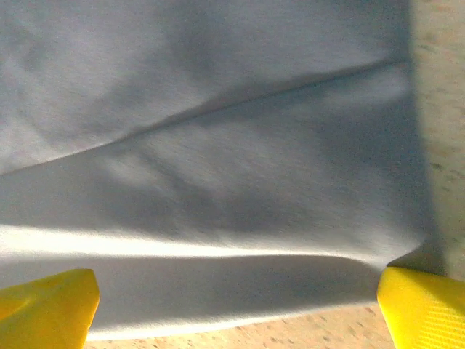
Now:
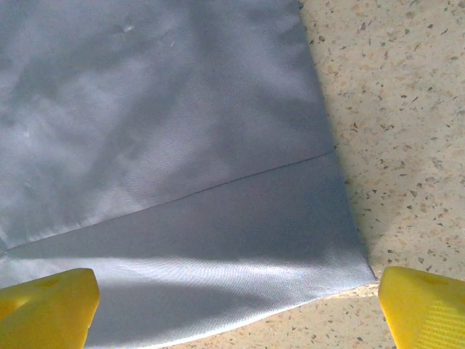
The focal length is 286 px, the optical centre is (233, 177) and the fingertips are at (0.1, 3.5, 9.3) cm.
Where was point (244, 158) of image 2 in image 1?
[230, 72]
